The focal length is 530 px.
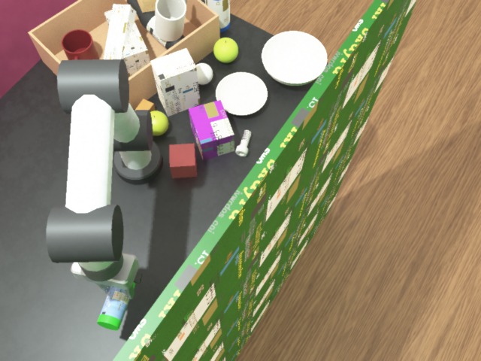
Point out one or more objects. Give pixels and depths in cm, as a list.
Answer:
- bolt [243,144]: 134.2 cm
- box [176,81]: 129.4 cm

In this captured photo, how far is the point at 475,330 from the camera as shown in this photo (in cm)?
201.6

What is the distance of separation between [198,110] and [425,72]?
161.4 centimetres

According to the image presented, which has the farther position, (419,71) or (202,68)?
(419,71)

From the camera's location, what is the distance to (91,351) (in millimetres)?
1146

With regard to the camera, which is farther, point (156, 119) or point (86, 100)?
point (156, 119)

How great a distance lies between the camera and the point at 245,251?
35.48 inches

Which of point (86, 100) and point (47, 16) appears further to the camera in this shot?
point (47, 16)

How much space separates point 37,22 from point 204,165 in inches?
31.48

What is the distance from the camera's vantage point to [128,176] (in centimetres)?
129.0

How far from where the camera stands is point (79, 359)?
113.9cm

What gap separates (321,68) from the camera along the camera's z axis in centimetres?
143.4

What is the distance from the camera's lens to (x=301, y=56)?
1.487 meters

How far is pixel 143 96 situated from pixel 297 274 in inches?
40.92

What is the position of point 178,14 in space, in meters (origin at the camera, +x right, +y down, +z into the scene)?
(-0.167, -0.447, 1.425)

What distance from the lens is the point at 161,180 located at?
4.344 ft

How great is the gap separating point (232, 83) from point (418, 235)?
3.838 ft

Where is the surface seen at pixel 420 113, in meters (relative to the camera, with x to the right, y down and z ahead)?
(0.831, -0.311, 2.440)
